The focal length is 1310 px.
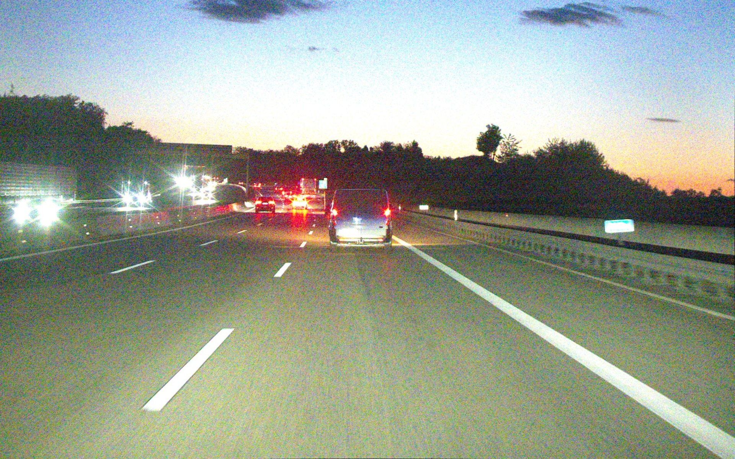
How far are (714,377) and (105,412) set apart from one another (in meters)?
5.59

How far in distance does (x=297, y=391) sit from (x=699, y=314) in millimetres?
9548

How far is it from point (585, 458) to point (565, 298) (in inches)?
547

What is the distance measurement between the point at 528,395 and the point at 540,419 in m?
1.20

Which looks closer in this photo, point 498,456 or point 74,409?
point 498,456

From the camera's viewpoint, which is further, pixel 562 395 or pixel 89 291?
pixel 89 291

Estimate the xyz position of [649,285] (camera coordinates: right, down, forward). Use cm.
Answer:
(525, 111, 2423)

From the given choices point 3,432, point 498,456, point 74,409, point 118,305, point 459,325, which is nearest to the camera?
point 498,456

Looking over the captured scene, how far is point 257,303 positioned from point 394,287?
15.8 ft

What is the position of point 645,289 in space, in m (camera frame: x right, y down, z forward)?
(5.07, 1.17, 23.70)

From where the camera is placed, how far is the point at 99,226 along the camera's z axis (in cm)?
5091

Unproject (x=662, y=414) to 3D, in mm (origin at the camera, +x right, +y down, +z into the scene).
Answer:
(2217, 1400, 9762)

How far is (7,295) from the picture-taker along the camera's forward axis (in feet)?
67.5

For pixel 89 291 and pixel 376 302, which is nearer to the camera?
pixel 376 302

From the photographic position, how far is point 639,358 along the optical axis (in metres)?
13.3

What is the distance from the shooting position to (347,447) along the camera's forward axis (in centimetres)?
830

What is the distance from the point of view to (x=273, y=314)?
1811 centimetres

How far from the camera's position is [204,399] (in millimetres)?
10200

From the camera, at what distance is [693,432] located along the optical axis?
29.5 feet

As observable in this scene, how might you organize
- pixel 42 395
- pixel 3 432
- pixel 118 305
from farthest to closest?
1. pixel 118 305
2. pixel 42 395
3. pixel 3 432

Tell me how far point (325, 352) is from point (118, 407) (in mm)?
4078

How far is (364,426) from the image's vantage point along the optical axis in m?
9.11

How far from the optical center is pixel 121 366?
12.2m
